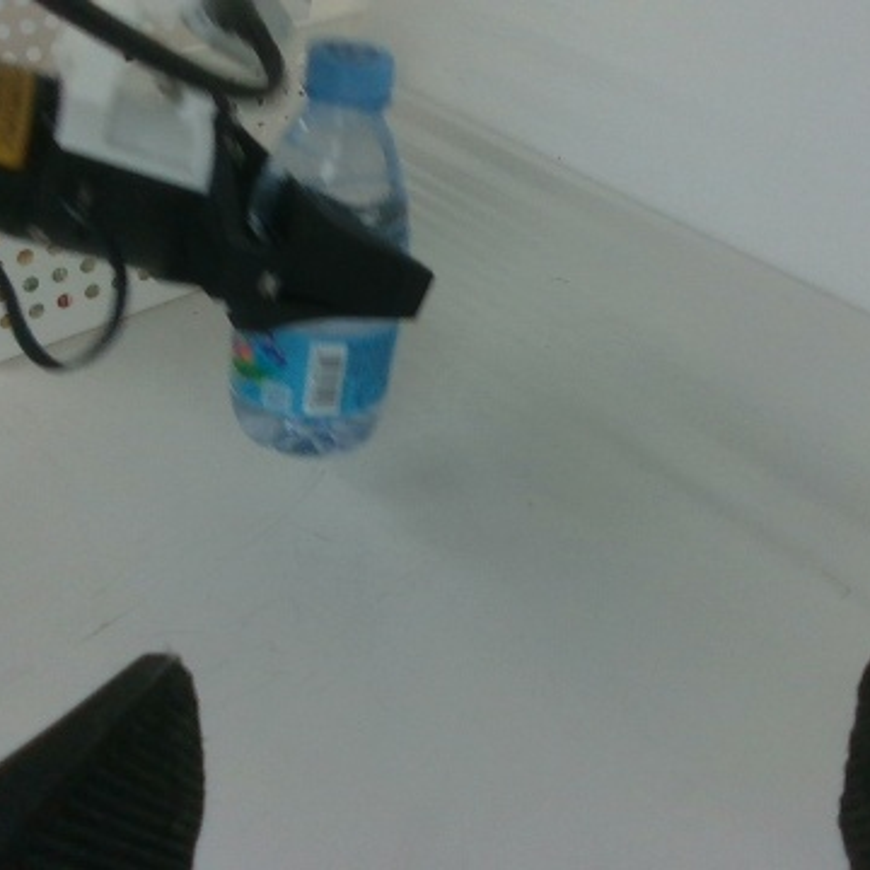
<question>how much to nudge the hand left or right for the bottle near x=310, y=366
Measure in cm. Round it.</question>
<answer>Best guess: 7 centimetres left.</answer>
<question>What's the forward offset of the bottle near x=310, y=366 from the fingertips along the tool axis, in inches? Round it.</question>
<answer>About 11 inches along the axis.</answer>
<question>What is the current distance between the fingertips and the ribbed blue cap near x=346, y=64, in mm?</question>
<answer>292 millimetres in a straight line.</answer>
